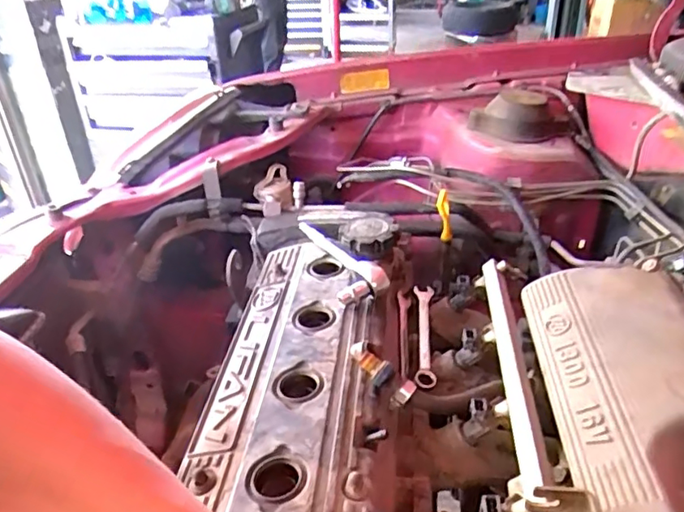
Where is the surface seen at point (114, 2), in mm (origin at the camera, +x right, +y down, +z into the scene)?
(-846, -948, 2071)

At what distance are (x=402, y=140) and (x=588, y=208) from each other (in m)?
0.291

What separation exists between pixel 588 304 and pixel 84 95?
2.252 metres

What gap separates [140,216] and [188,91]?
147.0 centimetres

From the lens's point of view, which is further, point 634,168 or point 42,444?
point 634,168

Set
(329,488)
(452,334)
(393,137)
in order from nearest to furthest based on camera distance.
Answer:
(329,488) → (452,334) → (393,137)

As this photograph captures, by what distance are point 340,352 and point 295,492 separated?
13.6cm

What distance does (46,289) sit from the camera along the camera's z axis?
2.301 feet

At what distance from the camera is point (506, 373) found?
464 millimetres

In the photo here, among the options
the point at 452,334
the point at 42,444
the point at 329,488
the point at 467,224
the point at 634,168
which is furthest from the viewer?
the point at 467,224

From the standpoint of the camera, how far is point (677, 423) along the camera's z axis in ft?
1.133

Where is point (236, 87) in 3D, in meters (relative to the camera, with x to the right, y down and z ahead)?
(-0.165, -0.265, 0.870)

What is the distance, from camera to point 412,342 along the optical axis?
0.563 m

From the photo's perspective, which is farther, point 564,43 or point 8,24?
point 8,24

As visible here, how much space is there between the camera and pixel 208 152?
74.9 cm

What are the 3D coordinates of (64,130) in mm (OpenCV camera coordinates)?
(-1155, -525, 2315)

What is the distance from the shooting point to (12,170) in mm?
2383

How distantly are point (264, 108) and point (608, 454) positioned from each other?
636 millimetres

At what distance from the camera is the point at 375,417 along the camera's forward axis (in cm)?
42.5

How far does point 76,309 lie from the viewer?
70.8 centimetres

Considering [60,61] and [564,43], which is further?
[60,61]

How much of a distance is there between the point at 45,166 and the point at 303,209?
2.075 metres

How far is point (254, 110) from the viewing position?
0.809 meters
